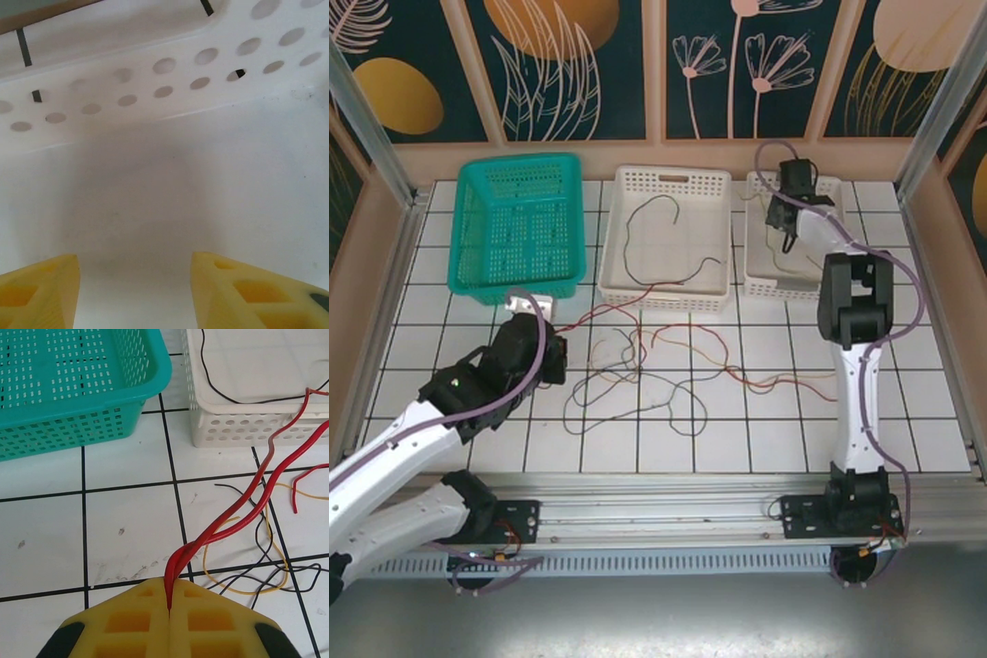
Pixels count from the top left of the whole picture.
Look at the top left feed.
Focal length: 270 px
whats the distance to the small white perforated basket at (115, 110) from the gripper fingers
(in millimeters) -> 58
